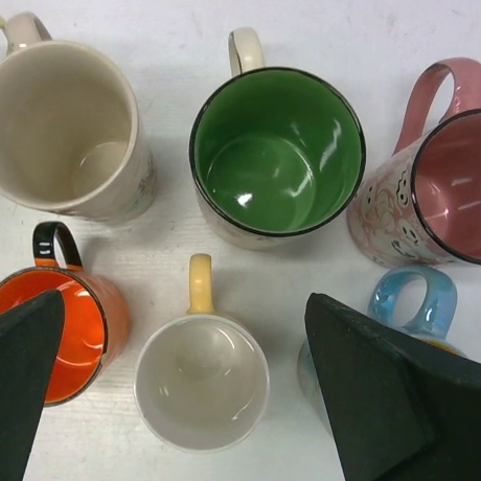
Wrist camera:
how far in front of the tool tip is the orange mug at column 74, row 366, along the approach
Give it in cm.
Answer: 6.1 cm in the pointing direction.
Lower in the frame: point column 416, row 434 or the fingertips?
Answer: Point column 416, row 434 is lower in the frame.
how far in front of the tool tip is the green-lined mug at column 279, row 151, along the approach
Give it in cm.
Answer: 19.5 cm in the pointing direction.
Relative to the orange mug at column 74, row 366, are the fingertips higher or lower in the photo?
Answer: In the photo, the fingertips appear higher than the orange mug at column 74, row 366.
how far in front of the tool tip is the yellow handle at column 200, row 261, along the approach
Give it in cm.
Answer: 7.8 cm in the pointing direction.
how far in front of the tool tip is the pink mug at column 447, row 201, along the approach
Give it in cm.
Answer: 14.7 cm in the pointing direction.
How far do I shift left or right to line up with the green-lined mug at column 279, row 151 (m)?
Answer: Around 0.074 m to the right.
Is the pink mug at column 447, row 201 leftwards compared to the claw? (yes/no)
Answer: No.
